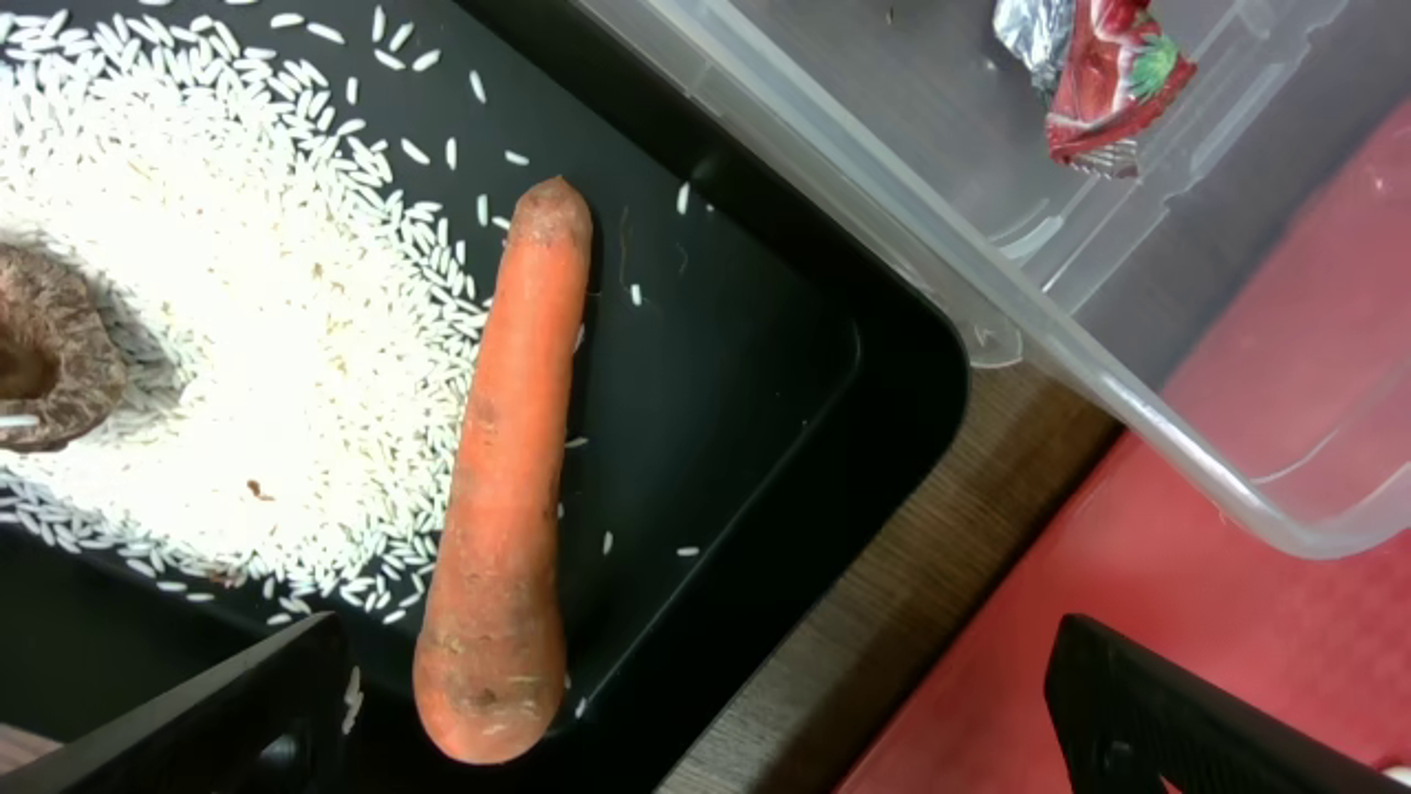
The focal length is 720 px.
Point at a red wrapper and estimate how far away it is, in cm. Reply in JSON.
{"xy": [1129, 69], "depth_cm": 15.7}
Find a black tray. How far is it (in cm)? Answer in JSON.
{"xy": [772, 384], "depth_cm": 19.7}
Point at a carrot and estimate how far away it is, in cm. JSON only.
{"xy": [488, 673], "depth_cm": 17.0}
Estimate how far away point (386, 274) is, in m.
0.168
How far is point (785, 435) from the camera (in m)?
0.203
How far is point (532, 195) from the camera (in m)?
0.160
